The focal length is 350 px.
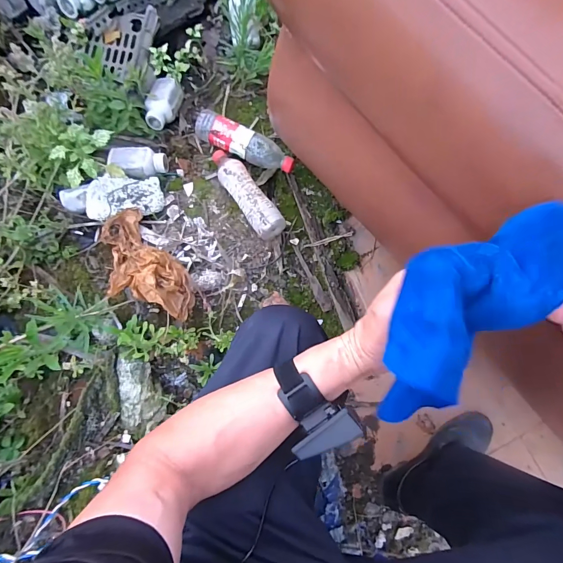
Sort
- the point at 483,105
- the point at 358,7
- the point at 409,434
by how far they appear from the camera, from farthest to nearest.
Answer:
the point at 409,434
the point at 358,7
the point at 483,105

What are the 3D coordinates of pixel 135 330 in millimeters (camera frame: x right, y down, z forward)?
(-289, 99, 691)

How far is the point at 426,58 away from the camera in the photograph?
31.4 cm

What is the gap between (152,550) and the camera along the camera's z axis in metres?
0.214

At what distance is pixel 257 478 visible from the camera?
1.142ft

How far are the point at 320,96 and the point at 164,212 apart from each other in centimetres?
44.5

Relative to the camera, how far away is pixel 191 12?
88.1cm

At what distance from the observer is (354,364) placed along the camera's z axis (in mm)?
320

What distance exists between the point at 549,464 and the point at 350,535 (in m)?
0.446

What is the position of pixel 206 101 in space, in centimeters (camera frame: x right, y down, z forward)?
(-18.8, -44.3, 91.2)

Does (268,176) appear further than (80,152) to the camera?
Yes

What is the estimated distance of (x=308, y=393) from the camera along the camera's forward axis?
1.039 ft

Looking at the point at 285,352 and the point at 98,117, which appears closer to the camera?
the point at 285,352

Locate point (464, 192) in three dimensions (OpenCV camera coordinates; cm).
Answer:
(18.5, -8.9, 36.3)

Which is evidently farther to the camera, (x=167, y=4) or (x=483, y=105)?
(x=167, y=4)

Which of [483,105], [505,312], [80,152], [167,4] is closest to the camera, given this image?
[505,312]

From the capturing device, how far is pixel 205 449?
303 mm

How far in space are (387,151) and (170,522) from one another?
1.428ft

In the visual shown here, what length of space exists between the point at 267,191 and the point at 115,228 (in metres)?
0.342

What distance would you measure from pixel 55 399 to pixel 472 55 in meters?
0.832

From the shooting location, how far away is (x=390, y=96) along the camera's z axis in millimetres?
374

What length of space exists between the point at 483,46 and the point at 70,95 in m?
0.786

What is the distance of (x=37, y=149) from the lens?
760mm
